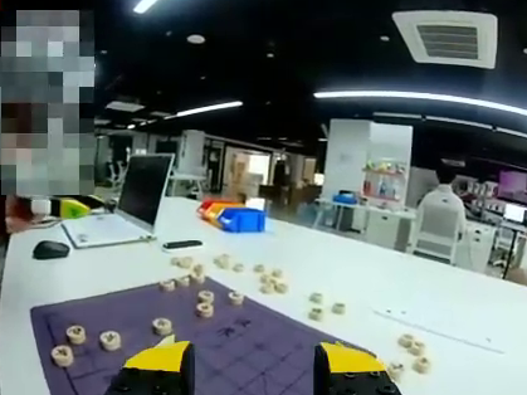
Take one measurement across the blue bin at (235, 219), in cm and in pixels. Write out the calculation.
Real size ≈ 18.1 cm
Edges: (218, 220), (264, 220)
Size in the image = 264 - 218 = 46 px
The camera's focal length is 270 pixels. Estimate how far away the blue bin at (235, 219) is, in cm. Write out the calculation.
Depth = focal length × real size / size in the image = 270 × 18.1 / 46 = 106.2 cm
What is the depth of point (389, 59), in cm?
234.1
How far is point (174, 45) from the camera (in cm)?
282.0
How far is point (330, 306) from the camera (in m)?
0.475
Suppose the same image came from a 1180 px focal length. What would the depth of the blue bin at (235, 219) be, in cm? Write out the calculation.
Depth = focal length × real size / size in the image = 1180 × 18.1 / 46 = 464.3 cm
